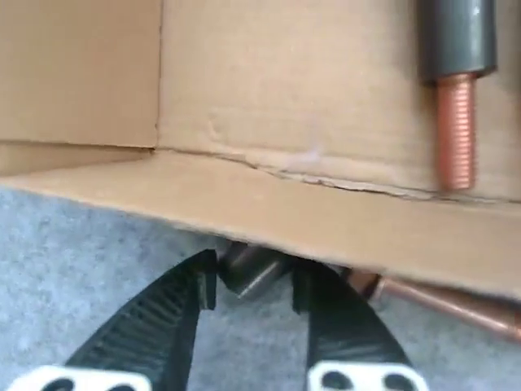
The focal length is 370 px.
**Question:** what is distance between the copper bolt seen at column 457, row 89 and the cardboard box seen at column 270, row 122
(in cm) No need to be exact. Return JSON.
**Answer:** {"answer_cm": 5}

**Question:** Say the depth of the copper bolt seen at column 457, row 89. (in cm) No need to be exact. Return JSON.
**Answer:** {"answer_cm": 10}

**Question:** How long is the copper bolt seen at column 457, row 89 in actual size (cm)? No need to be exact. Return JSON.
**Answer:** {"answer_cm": 3}

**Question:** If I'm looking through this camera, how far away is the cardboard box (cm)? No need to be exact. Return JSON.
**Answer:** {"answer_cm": 12}

